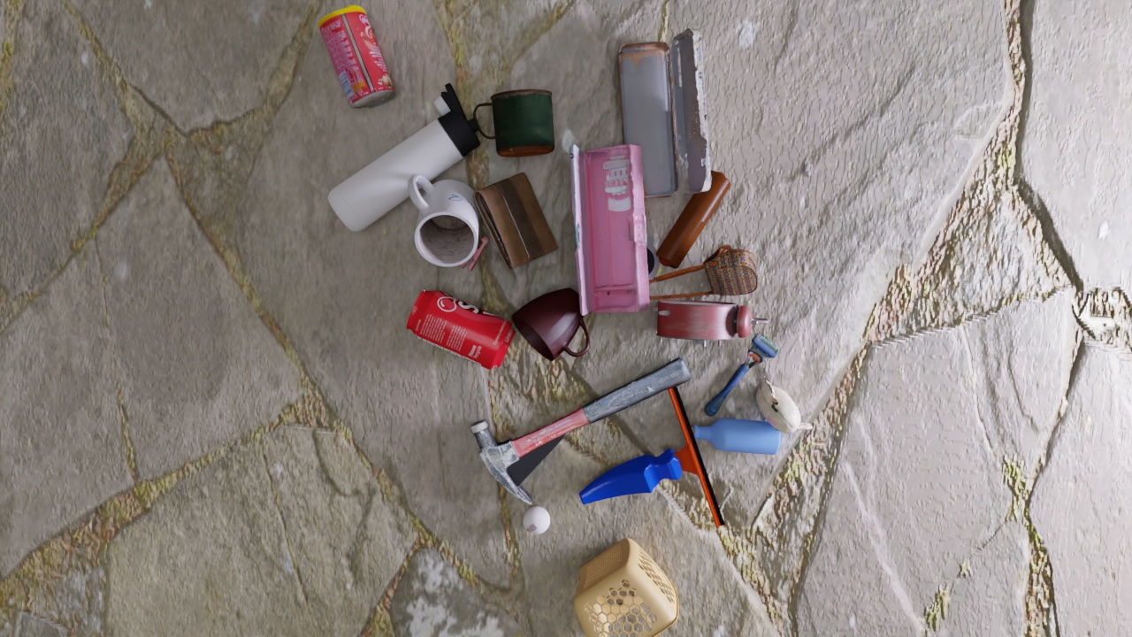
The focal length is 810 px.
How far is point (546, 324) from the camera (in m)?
1.100
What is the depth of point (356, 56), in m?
1.085
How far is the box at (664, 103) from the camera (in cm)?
111.4
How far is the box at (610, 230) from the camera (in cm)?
110.9
